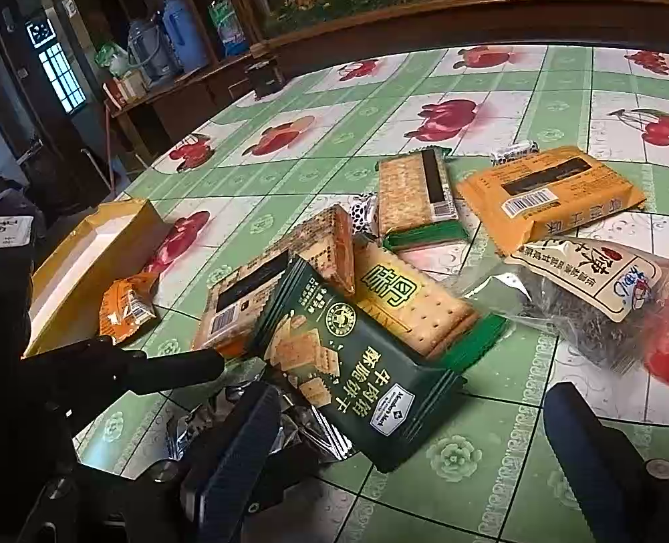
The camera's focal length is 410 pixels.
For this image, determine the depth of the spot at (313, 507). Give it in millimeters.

about 156 mm

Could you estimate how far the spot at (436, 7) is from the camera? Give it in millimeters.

about 1002 mm

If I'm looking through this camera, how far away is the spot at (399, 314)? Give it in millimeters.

about 188 mm

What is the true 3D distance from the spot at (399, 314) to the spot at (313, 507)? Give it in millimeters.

about 96 mm

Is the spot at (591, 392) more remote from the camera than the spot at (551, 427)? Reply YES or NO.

YES

